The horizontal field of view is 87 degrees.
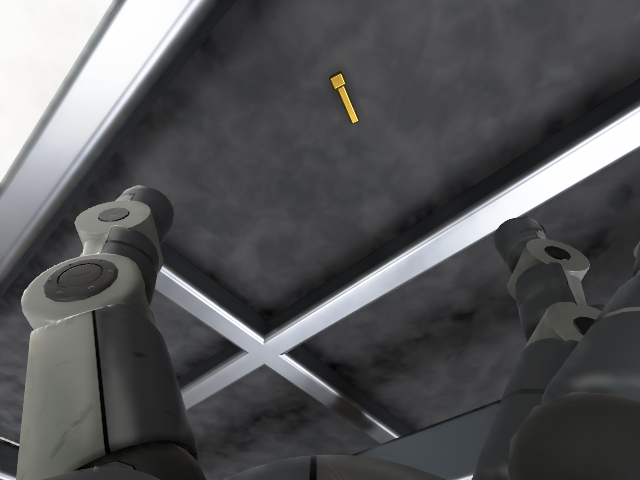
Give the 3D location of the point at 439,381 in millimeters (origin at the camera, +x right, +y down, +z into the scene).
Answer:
(221, 261, 626)

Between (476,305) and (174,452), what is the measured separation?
20.87 inches

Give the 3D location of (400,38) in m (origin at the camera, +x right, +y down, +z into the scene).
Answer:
(0.079, -0.197, 0.331)

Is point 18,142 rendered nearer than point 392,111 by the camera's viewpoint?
No

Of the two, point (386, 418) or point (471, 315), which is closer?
point (471, 315)

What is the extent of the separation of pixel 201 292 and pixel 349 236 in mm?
218

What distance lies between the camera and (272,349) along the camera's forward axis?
52.0 cm

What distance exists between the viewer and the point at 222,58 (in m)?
0.348

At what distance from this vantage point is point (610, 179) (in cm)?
40.1

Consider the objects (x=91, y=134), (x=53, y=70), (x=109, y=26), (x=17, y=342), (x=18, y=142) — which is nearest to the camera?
(x=109, y=26)

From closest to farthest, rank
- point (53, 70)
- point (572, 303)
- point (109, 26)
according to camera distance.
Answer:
1. point (572, 303)
2. point (109, 26)
3. point (53, 70)

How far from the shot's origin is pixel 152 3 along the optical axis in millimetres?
266

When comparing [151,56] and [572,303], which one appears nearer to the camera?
[572,303]

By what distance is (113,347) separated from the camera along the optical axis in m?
0.077

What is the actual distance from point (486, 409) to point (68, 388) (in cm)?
50.1

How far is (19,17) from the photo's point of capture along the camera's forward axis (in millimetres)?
1130

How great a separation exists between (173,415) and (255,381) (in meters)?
0.632

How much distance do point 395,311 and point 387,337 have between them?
6.1 centimetres

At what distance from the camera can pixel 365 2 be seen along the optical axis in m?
0.317

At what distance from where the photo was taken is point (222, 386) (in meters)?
0.578

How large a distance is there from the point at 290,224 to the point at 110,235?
13.38 inches

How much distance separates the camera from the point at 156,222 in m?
0.142

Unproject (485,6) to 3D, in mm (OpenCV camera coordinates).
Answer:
(154, -217, 315)
